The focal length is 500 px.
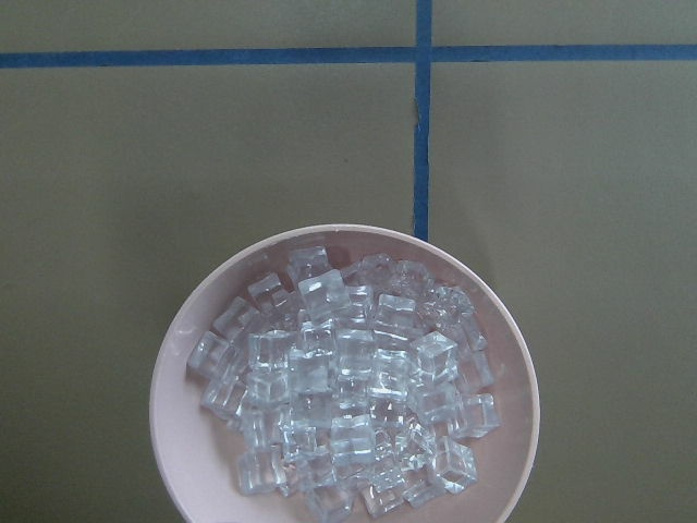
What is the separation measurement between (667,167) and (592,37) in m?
0.100

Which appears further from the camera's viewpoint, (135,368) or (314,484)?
(135,368)

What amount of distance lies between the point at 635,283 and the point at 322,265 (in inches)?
8.65

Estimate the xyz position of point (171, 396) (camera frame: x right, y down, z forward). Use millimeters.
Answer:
(-98, 75, 276)

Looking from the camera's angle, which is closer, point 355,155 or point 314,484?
point 314,484

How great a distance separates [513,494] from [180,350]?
19.3 centimetres

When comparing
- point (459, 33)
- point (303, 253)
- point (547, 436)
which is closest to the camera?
point (303, 253)

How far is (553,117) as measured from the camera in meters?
0.336

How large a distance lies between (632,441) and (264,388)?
26.5 centimetres

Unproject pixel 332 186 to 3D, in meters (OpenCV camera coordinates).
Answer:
(-0.012, -0.050, 0.345)

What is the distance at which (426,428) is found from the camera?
304 mm

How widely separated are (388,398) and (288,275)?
0.311 feet

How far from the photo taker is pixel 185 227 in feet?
1.151

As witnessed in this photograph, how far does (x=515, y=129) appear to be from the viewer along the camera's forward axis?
33.8 centimetres

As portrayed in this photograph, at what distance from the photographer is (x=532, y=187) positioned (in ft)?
1.121

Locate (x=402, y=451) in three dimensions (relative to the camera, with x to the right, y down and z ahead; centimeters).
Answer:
(3.2, 11.6, 30.5)

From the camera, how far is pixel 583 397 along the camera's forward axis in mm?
356

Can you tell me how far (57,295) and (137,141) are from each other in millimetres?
125

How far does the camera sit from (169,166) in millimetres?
347

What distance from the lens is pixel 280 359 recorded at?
0.304m

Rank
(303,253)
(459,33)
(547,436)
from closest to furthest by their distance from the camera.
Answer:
1. (303,253)
2. (459,33)
3. (547,436)

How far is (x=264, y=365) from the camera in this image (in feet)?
0.998

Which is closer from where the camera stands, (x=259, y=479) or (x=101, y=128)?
(x=259, y=479)
